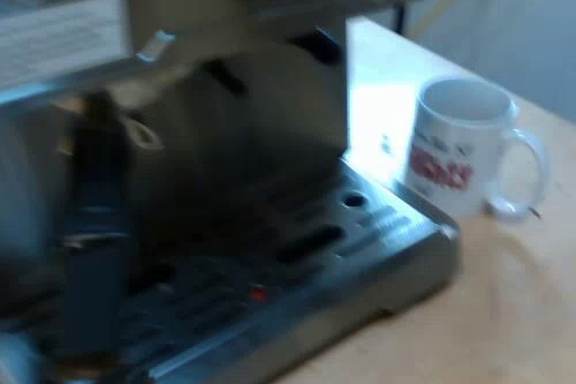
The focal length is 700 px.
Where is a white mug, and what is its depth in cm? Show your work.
Location: (464, 130)
Edge pixels: (411, 138), (549, 162)
Span in pixels = sqrt((549 - 411)^2 + (162 - 138)^2) = 140 px
Real span: about 11.0 cm
Depth = focal length * real span / span in pixels = 700 * 11.0 / 140 = 55.0 cm
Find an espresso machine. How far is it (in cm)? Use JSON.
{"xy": [177, 231], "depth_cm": 46.2}
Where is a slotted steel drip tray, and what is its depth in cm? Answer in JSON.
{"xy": [345, 254], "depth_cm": 45.7}
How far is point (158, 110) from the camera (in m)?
0.408
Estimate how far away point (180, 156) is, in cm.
44.4
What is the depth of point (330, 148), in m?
0.543
